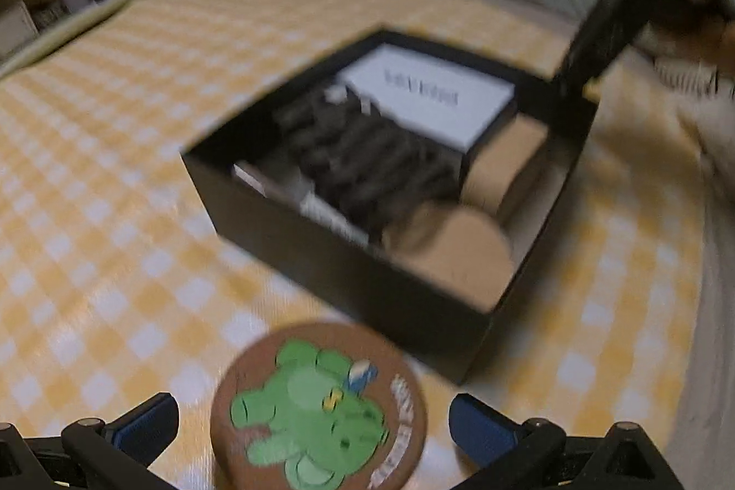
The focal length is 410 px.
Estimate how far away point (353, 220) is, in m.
0.198
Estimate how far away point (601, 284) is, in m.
0.205
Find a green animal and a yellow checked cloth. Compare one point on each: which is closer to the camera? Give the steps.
Green animal: pixel (325, 429), depth: about 18.1 cm
Yellow checked cloth: pixel (56, 278), depth: about 24.6 cm
Depths: 18.1 < 24.6
Closer: green animal
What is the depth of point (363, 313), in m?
0.202
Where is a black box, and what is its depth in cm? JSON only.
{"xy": [441, 330], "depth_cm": 16.5}
